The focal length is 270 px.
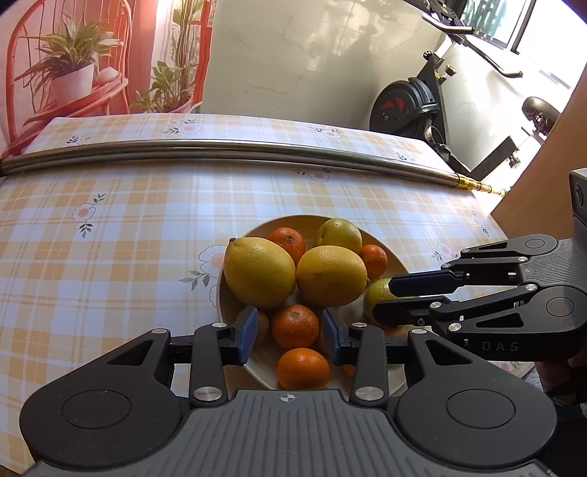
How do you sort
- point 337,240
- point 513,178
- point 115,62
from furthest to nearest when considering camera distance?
point 513,178 > point 115,62 > point 337,240

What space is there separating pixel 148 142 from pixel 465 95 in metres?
1.47

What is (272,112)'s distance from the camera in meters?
1.40

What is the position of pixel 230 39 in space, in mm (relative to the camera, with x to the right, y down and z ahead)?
(-279, -994, 1011)

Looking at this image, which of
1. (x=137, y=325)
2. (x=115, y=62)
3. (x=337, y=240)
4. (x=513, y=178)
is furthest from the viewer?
(x=513, y=178)

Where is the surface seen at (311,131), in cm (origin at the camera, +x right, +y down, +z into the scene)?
(4.3, -22.2, 49.0)

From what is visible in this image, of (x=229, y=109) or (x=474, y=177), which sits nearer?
(x=474, y=177)

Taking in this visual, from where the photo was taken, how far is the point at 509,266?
14.6 cm

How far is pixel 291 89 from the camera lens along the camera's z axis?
4.327 feet

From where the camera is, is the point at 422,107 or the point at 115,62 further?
the point at 422,107

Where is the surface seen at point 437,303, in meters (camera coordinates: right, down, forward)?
(0.092, 0.034, 0.150)

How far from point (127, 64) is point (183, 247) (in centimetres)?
73.8

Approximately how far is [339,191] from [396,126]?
1.06m

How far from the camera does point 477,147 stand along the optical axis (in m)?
1.04

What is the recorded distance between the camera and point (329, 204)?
35.6cm

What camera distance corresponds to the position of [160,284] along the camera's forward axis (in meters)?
0.23

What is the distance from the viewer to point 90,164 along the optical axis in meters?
0.30

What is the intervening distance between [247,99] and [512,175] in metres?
1.29

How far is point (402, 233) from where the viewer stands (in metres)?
0.35

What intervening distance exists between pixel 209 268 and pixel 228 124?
0.992ft

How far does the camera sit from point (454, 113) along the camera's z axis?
111.4cm

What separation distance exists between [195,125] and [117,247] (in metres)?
0.28

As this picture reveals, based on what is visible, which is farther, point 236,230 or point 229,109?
point 229,109
